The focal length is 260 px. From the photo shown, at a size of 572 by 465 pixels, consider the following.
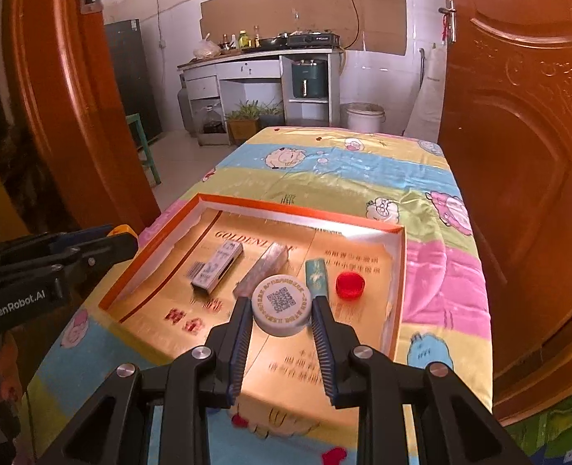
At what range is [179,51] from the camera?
6.396ft

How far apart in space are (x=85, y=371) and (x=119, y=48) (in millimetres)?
2779

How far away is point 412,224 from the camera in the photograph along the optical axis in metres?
0.328

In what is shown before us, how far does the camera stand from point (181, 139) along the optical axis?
7.680 ft

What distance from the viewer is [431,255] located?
0.913ft

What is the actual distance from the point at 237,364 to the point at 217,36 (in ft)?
8.502

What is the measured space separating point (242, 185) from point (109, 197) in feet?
0.764

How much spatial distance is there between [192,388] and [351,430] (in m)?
0.169

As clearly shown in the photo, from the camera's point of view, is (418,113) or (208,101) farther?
(208,101)

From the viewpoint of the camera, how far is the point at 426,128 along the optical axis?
4.004 feet

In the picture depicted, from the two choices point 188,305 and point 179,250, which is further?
point 179,250

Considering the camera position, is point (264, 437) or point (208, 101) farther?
point (208, 101)

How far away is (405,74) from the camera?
155.4 cm

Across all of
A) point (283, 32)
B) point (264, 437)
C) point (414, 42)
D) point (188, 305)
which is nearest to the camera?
point (264, 437)

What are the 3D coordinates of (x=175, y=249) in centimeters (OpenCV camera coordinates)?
(-15.4, 2.3, 33.1)

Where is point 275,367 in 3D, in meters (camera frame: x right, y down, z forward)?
(-0.009, 0.114, 0.194)

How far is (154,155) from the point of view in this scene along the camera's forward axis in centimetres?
211.0

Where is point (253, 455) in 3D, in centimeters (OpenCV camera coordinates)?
(-2.6, 17.8, 14.3)

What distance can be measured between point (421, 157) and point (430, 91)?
3.402ft

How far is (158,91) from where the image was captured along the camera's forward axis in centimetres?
229.8

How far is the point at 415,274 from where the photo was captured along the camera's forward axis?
0.265 metres

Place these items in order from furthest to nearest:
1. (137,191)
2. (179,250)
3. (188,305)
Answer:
(137,191), (179,250), (188,305)

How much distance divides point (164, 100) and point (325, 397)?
307.5cm
